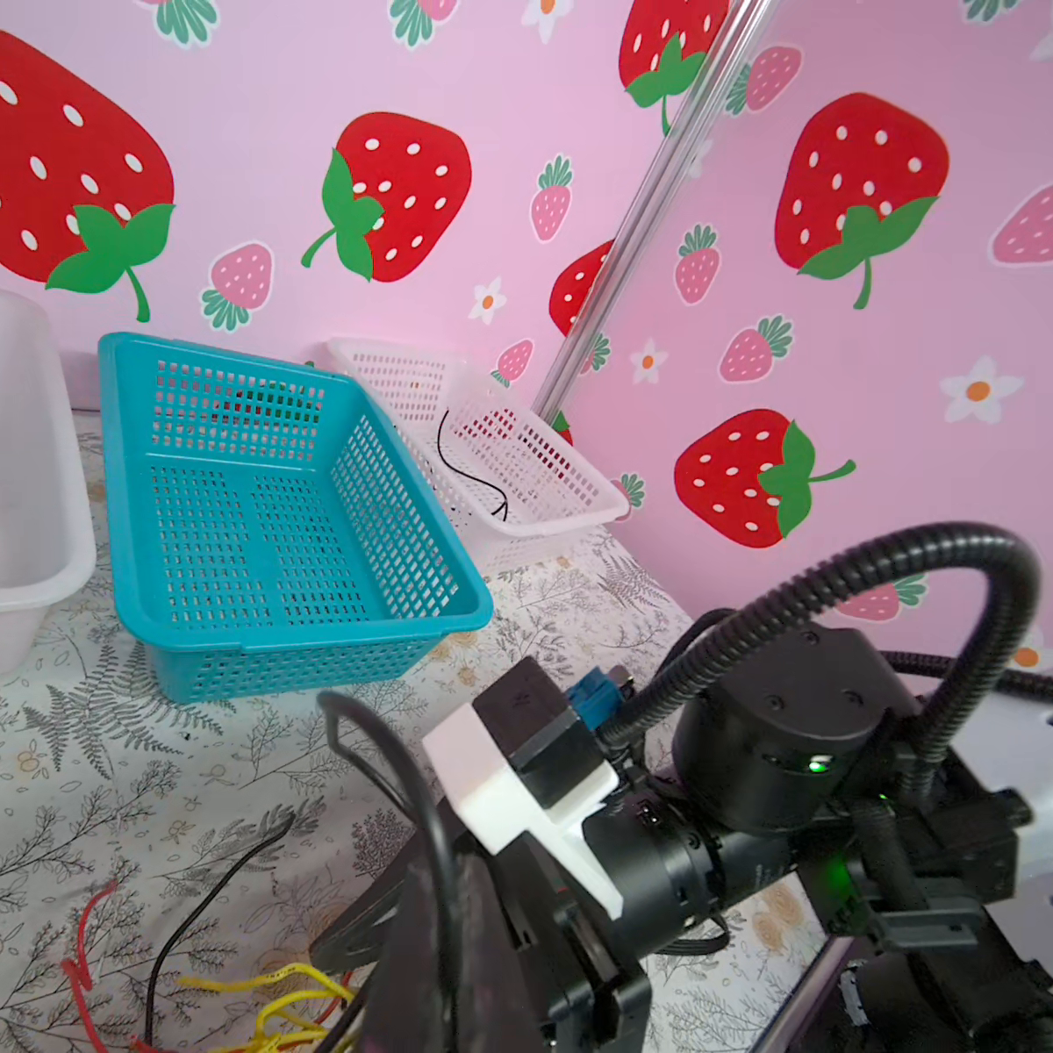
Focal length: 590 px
If the blue basket at [295, 572] were knocked straight sideways toward the closer of the photo's left and right edges, which edge would it head for, right or left?
(a) right
(b) left
Answer:
(b) left
Where would you grab the blue basket at [295, 572], its right or left side, to pull it out toward the nearest side edge of the image?
(a) right
(b) left
Answer:
(b) left
